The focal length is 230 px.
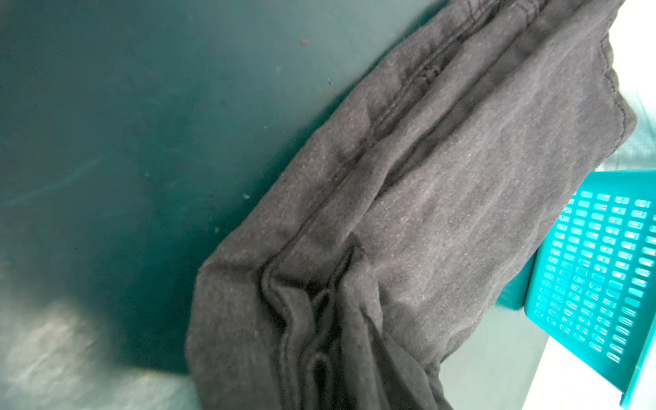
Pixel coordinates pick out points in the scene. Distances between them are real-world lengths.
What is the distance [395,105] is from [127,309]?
12.7 cm

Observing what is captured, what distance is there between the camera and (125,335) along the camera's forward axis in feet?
0.253

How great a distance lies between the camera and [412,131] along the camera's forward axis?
0.348 ft

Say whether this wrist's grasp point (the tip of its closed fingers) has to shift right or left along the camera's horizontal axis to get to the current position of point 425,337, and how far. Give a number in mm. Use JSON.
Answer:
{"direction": "right", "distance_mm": 64}

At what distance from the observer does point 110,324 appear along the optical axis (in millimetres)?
74

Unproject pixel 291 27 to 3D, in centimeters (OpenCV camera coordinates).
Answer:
(-1.3, -6.0, 8.4)

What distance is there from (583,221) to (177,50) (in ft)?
1.311

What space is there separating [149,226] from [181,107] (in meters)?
0.037

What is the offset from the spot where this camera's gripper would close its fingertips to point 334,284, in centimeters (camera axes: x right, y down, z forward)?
(0.3, -1.6, 0.5)

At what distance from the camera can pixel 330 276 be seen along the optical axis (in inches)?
4.02

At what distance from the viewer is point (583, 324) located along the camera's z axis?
0.878 ft

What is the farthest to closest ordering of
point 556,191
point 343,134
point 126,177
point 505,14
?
point 556,191, point 505,14, point 343,134, point 126,177

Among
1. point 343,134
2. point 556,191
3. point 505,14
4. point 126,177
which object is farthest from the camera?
point 556,191

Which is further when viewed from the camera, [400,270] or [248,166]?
[400,270]

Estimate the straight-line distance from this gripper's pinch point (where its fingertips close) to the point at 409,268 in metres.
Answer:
0.053

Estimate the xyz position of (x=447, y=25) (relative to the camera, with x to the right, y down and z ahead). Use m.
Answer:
(0.060, -0.081, 0.113)

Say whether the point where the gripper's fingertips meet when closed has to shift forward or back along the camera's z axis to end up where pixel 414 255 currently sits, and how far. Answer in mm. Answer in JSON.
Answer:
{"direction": "forward", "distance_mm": 25}

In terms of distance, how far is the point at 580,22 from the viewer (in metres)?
0.136

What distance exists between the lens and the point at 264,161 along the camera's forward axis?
9.0 centimetres

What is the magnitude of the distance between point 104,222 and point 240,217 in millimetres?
39

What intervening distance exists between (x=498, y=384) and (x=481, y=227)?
1.068ft

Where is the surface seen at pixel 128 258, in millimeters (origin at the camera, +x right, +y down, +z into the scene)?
(-63, 17, 73)

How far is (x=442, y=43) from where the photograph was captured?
4.46 inches

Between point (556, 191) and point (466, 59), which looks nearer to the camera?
point (466, 59)

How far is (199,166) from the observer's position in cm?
7.8

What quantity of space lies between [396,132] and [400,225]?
4.1 cm
